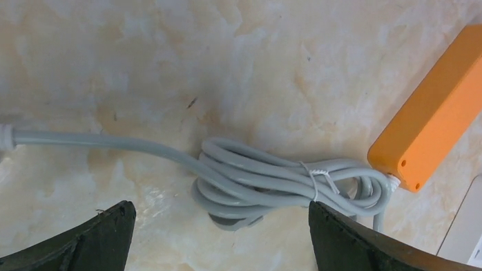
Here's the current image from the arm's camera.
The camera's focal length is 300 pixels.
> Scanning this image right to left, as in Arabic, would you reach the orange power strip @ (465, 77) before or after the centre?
before
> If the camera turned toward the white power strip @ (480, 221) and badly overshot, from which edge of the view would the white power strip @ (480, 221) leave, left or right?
left
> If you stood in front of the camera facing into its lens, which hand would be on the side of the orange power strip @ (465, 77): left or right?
left
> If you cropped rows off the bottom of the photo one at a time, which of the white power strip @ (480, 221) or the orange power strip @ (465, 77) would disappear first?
the white power strip
